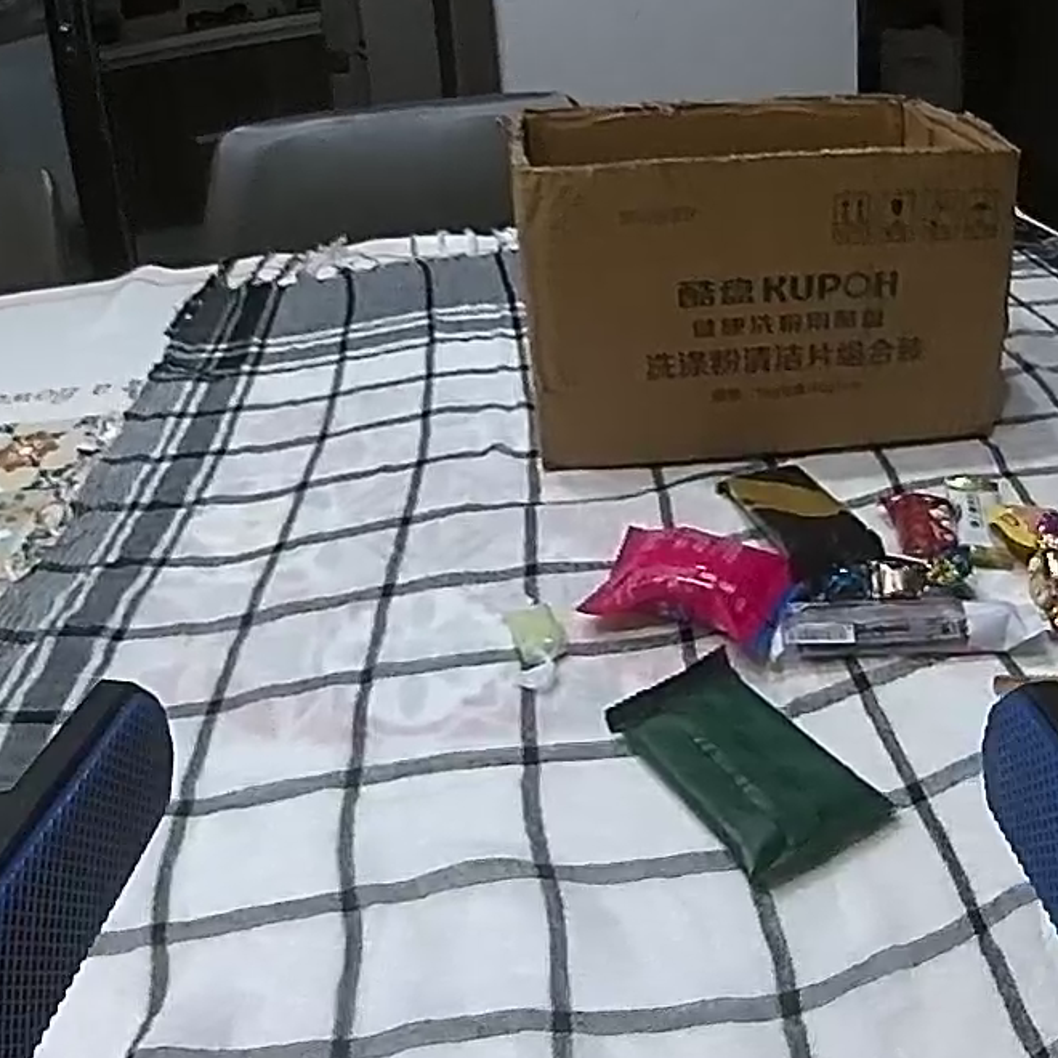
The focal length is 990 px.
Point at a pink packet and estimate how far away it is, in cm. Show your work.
Location: (686, 579)
Opposite edges: (609, 572), (789, 595)
Span in pixels = √((789 − 609)² + (595 − 572)²) = 181 px
Actual span ≈ 7.0 cm
Depth = focal length × actual span ÷ span in pixels = 990 × 7.0 ÷ 181 = 38.3 cm
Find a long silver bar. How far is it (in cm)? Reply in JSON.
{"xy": [895, 630], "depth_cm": 34.3}
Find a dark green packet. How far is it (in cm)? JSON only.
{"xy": [751, 787], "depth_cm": 28.9}
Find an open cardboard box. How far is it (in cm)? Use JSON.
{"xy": [767, 282], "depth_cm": 43.6}
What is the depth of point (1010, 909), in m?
0.24
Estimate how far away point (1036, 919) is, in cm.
23.9
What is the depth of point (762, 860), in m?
0.27
